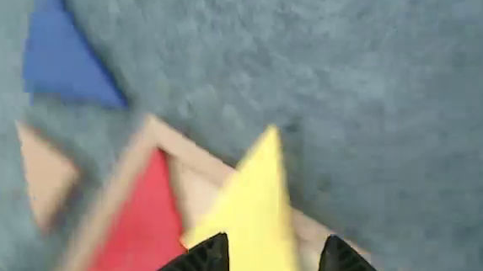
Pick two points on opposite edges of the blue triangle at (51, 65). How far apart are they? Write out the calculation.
Actual size ≈ 4.0 cm
Endpoints: (24, 82), (88, 43)
Size in the image = sqrt((88 - 24)^2 + (82 - 43)^2) = 75 px
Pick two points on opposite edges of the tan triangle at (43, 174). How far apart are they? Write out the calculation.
Actual size ≈ 3.0 cm
Endpoints: (25, 178), (77, 169)
Size in the image = sqrt((77 - 25)^2 + (178 - 169)^2) = 53 px
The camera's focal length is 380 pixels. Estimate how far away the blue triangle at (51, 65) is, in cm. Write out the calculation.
Distance from the camera = focal length * actual size / size in the image = 380 * 4.0 / 75 = 20.3 cm
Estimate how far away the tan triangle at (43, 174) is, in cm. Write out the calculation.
Distance from the camera = focal length * actual size / size in the image = 380 * 3.0 / 53 = 21.5 cm
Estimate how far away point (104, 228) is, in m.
0.203
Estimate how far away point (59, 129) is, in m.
0.212
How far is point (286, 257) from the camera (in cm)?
19.2
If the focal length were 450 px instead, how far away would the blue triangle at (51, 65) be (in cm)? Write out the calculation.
Distance from the camera = focal length * actual size / size in the image = 450 * 4.0 / 75 = 24.0 cm
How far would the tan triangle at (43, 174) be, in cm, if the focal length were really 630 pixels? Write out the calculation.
Distance from the camera = focal length * actual size / size in the image = 630 * 3.0 / 53 = 35.7 cm
